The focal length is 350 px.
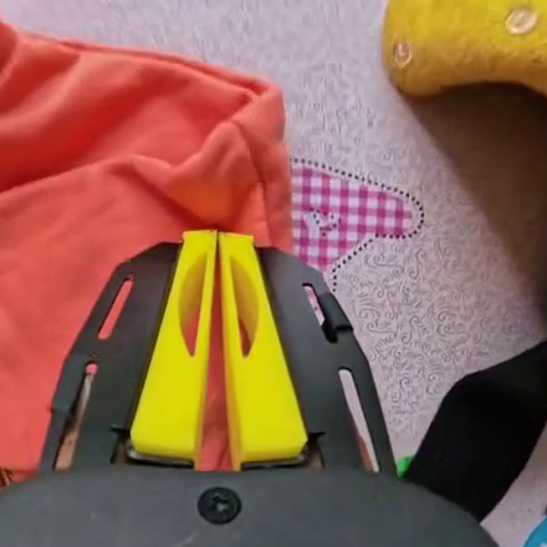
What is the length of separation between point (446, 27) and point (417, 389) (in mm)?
235

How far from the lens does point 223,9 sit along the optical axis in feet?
0.664

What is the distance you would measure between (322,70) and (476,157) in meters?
0.126

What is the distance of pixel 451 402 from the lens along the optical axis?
9.21 inches

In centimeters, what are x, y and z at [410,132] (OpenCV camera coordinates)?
(9.7, -9.3, 21.8)

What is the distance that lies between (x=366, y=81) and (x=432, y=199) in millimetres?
91

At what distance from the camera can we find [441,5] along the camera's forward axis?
0.525ft

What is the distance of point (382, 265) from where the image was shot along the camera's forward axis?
0.753 ft

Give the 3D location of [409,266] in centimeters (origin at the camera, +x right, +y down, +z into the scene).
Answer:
(9.3, -0.3, 23.0)

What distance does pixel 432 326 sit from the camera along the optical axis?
236mm

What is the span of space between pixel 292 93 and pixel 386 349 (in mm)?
184

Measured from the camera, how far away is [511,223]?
22.8 cm

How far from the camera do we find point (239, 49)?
20.7 cm

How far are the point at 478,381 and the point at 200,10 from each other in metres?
0.332

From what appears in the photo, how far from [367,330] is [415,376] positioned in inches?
2.10

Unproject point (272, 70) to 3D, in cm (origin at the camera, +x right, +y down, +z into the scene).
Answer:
(0.4, -13.6, 21.0)

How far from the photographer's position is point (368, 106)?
216 mm

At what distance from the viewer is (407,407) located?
243 mm
